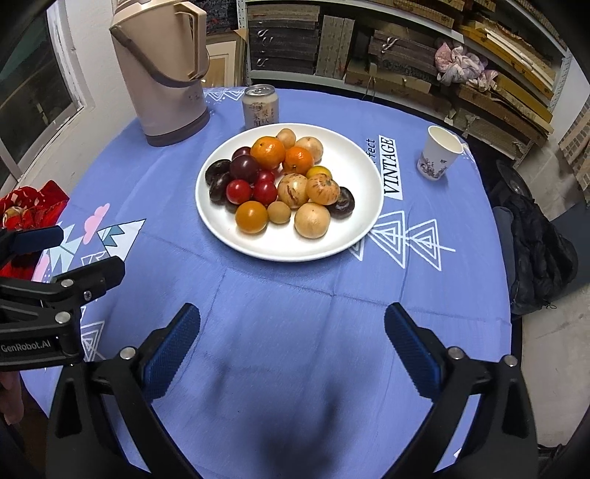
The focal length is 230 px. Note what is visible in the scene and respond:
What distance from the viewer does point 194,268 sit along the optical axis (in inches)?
10.39

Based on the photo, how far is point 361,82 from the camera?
975 millimetres

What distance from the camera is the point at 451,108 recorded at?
87.1 cm

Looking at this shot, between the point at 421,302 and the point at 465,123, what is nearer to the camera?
the point at 421,302

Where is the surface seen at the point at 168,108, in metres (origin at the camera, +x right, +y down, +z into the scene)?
(-0.234, -0.257, 0.330)

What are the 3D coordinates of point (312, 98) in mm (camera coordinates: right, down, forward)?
(52, -350, 470)

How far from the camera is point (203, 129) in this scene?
41.7cm

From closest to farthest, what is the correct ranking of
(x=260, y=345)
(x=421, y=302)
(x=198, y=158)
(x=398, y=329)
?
1. (x=398, y=329)
2. (x=260, y=345)
3. (x=421, y=302)
4. (x=198, y=158)

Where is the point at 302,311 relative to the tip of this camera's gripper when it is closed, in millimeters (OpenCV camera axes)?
(12, 40, 114)

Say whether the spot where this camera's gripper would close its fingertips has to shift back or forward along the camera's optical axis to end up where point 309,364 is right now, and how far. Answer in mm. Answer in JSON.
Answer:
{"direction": "forward", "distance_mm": 86}

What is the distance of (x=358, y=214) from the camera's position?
0.291 m

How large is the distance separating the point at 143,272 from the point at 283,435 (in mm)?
265

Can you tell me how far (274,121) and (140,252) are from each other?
12.43 inches

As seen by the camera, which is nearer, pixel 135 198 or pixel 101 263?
pixel 101 263

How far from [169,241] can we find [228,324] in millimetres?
143

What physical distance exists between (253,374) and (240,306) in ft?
0.256

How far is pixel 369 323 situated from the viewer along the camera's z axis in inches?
9.30

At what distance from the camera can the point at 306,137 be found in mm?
322

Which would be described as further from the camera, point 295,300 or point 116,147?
point 116,147

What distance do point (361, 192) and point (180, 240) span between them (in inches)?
10.34

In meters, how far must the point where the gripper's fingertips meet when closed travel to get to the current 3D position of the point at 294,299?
0.124

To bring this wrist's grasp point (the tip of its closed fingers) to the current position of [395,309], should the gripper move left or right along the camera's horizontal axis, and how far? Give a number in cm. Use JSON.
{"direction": "right", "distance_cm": 4.9}

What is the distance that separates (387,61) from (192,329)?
132.7 cm

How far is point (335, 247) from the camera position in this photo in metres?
0.245

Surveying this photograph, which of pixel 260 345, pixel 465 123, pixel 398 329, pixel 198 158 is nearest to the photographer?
pixel 398 329

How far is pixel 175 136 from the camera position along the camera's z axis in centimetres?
38.4

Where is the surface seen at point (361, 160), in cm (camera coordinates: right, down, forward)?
(10.9, -12.9, 32.6)
